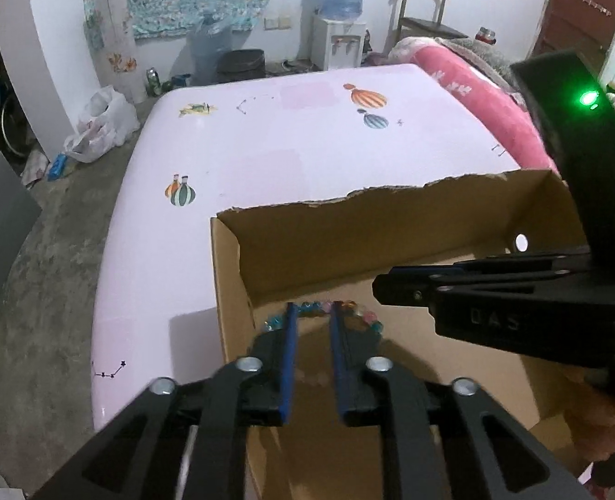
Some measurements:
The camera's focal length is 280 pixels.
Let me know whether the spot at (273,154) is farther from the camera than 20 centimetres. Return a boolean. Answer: true
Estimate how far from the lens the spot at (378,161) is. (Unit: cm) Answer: about 34.2 centimetres
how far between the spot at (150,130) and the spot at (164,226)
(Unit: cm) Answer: about 21.8 centimetres
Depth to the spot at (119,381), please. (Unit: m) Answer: about 0.189 metres
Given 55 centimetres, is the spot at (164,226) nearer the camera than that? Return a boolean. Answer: true
